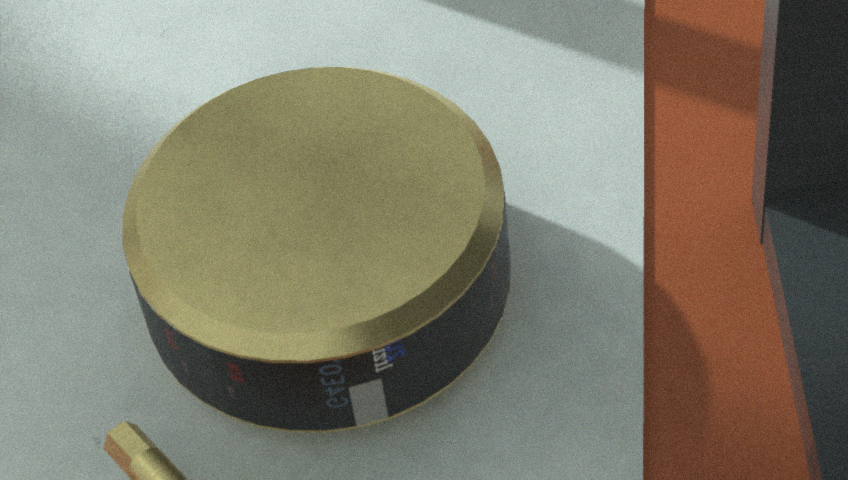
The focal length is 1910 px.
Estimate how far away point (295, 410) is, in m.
0.41
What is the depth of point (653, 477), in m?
0.41
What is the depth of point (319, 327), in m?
0.40
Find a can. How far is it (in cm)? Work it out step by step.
Pixel: (320, 248)
Edges: (137, 295), (505, 203)
Size in the image = √((505 - 137)² + (295 - 203)²) = 379 px
True size ≈ 8.2 cm
Distance from the camera = focal length × true size / size in the image = 1910 × 8.2 / 379 = 41.3 cm
